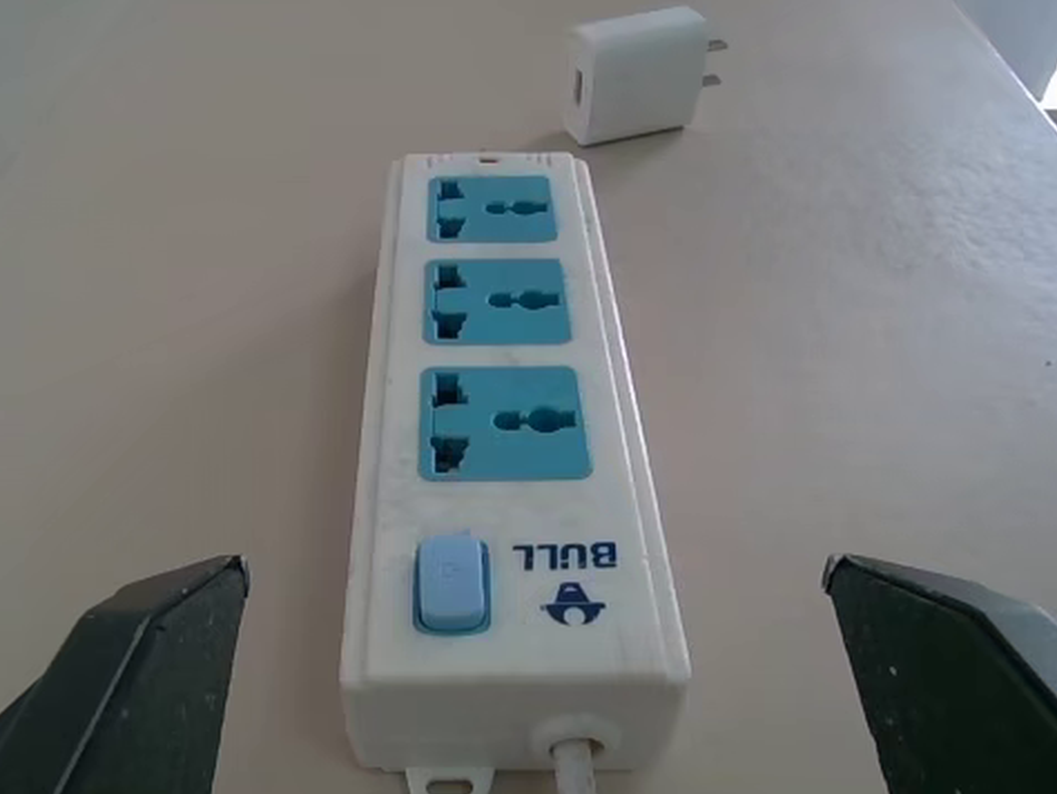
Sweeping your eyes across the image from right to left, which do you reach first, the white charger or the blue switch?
the white charger
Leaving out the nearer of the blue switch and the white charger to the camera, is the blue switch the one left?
no
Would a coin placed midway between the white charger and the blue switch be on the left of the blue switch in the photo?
no
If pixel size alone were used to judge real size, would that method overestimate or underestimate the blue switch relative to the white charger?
overestimate
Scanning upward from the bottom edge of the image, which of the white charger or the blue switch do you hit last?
the white charger
